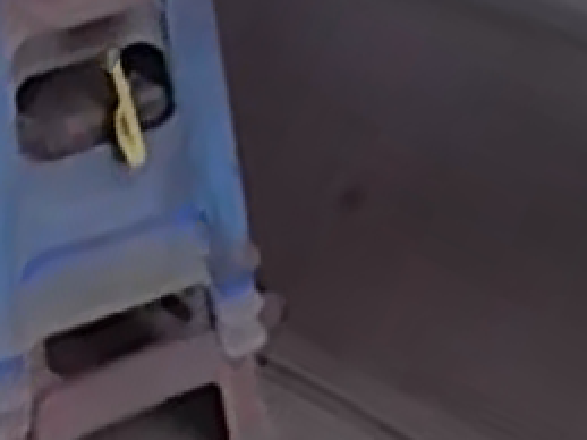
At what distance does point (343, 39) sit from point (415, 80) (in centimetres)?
7.7

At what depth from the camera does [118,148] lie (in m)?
1.610

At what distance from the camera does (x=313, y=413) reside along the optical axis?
6.365ft

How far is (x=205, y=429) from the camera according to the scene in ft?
6.229

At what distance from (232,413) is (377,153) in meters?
0.351

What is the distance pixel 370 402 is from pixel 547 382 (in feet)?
0.828

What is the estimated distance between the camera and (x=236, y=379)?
6.200ft

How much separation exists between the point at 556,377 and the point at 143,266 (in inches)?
17.24

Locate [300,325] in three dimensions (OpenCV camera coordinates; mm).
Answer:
(7, 116, 1987)

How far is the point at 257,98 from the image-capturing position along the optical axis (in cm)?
173.3

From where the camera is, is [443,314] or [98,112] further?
[443,314]

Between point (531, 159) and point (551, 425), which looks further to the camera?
point (551, 425)

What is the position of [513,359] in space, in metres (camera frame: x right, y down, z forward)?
(0.219, 0.139, 1.821)

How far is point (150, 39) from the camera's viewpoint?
1.560 m

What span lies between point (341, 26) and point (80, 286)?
340 millimetres

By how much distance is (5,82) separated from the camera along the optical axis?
1.553 metres

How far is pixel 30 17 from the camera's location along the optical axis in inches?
60.31

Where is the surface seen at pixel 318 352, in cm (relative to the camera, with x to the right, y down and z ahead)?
(2.7, 14.6, 200.2)

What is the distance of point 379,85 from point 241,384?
40.4 cm

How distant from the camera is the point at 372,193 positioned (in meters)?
1.744
